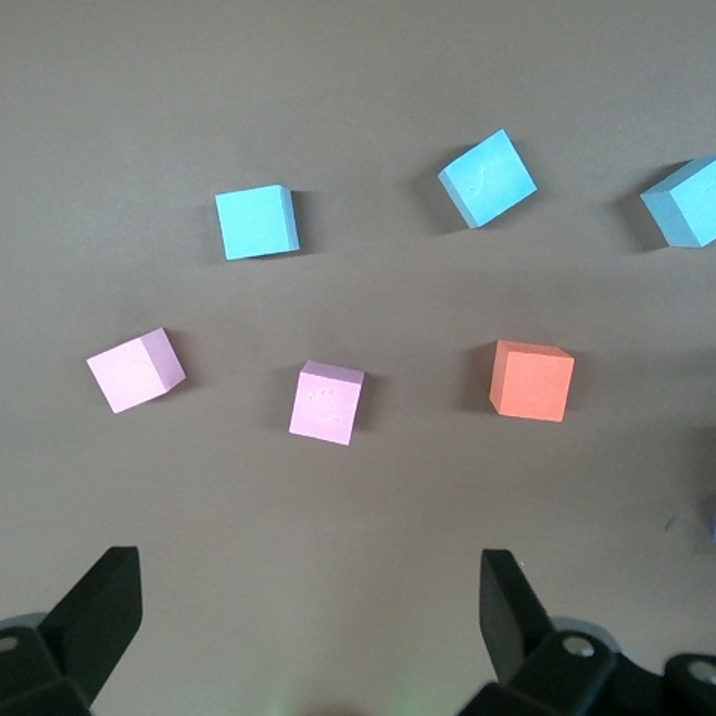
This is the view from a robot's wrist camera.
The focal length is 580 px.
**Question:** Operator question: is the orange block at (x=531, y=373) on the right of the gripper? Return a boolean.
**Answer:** True

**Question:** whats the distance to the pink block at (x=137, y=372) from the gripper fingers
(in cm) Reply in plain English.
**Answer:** The pink block at (x=137, y=372) sits 44.6 cm from the gripper's fingertips.

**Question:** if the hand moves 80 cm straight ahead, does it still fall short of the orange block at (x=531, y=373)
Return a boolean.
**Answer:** False

